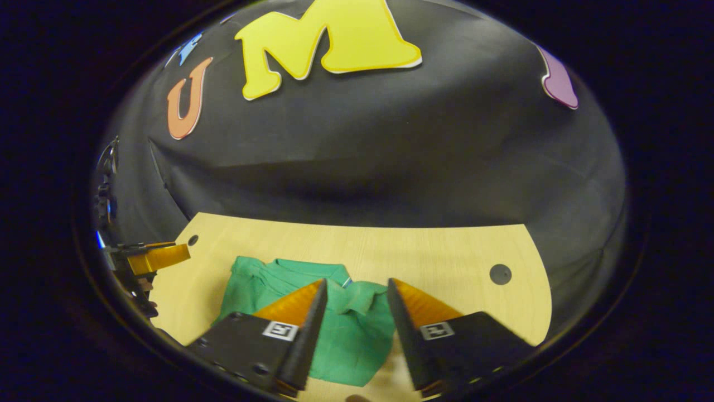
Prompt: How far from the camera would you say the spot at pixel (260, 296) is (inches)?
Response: roughly 10.2 inches

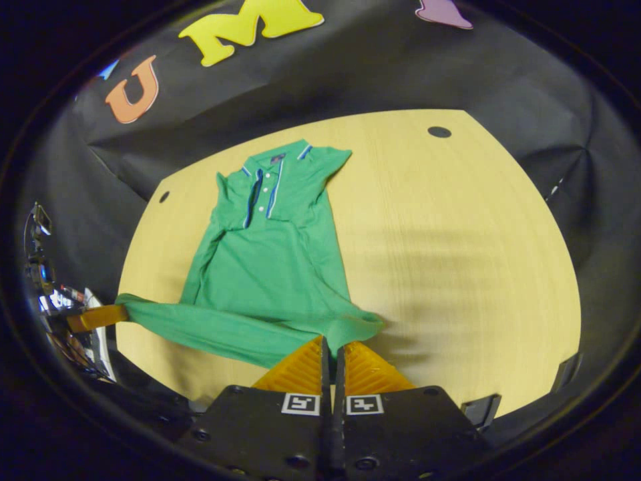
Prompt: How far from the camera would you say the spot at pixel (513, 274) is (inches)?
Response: roughly 7.6 inches

